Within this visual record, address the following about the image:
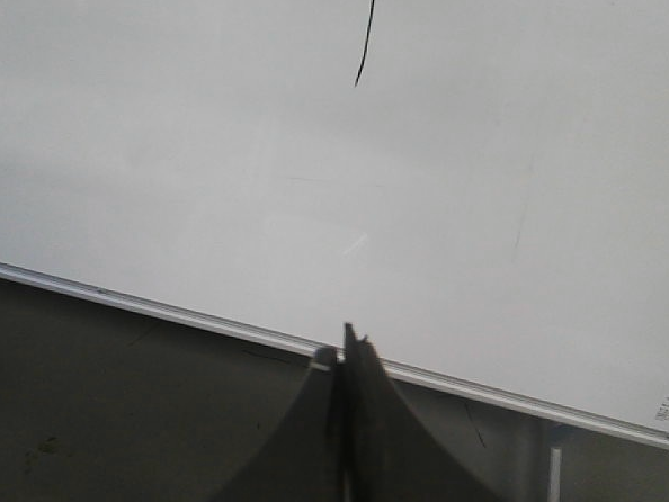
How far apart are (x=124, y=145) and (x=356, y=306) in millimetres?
231

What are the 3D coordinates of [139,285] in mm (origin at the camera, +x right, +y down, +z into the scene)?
(-179, 31, 513)

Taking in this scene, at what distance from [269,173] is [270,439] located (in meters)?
0.366

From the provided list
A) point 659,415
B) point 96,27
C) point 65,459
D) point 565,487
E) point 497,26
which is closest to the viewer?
point 497,26

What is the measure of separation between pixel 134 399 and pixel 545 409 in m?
0.898

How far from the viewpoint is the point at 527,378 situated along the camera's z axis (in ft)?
1.549

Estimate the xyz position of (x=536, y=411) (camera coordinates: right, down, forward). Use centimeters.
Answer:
(17.2, 13.6, 47.9)

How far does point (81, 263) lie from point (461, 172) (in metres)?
0.350

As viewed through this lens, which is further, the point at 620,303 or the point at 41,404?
the point at 41,404

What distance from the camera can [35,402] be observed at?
1124 mm

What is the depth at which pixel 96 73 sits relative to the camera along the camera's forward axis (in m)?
0.423

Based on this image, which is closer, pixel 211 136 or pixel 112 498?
pixel 211 136

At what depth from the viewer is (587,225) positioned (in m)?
0.400

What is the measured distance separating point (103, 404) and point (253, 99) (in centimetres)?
93.0

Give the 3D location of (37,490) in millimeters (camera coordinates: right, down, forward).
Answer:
(-548, 441, 1046)

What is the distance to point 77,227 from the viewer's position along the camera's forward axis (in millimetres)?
497

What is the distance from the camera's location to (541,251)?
0.417 metres

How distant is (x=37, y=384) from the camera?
1.141 metres

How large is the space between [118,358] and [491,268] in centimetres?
96.5

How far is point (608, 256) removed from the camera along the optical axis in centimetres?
40.8

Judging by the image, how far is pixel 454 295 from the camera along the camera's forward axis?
450 mm

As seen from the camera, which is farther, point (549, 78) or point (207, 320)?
point (207, 320)

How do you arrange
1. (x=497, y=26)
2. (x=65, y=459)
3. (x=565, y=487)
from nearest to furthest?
(x=497, y=26) < (x=565, y=487) < (x=65, y=459)
